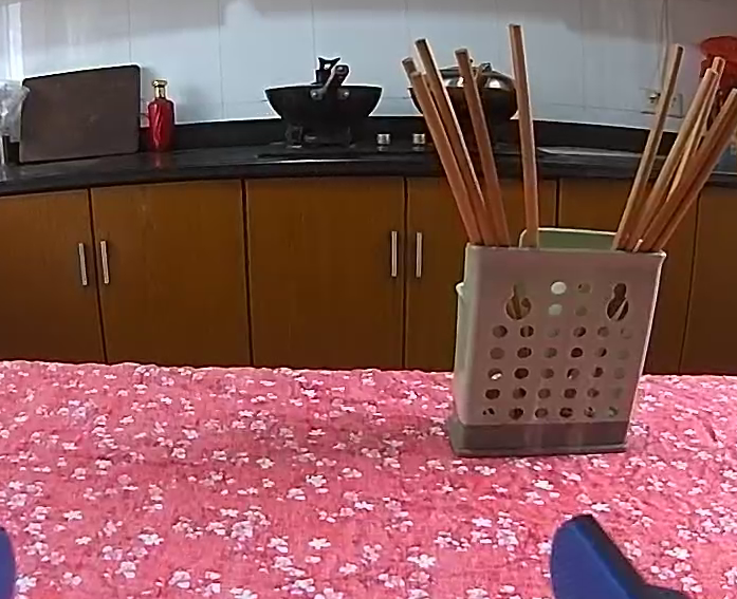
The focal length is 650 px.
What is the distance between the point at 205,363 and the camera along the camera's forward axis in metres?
1.604

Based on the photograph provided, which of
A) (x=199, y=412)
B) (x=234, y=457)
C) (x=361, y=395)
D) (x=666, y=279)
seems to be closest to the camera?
(x=234, y=457)

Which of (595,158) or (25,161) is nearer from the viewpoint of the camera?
(595,158)

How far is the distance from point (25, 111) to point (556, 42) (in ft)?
5.808

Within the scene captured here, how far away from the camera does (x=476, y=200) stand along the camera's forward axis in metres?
0.375

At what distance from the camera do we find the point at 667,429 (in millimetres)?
466

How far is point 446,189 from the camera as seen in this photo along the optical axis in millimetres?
1531

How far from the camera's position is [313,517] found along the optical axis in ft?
1.156

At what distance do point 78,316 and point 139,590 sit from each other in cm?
141.8

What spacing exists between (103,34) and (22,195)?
769mm

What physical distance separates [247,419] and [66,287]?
125.3cm

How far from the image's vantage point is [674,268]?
1.610m

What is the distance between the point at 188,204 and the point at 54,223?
35.4 centimetres

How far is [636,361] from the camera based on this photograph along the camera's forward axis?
0.417 meters

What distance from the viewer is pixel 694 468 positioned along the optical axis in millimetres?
406

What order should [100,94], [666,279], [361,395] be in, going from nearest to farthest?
[361,395], [666,279], [100,94]

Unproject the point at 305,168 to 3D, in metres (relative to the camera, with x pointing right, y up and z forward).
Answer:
(-0.144, 0.307, 1.493)

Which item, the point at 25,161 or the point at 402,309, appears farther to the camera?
the point at 25,161

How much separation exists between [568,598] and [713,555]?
0.272 metres

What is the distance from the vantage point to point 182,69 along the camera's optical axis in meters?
1.948

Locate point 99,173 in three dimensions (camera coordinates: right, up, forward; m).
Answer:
(-0.646, 0.317, 1.471)

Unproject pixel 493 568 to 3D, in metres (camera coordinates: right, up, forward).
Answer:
(0.067, -0.135, 0.307)
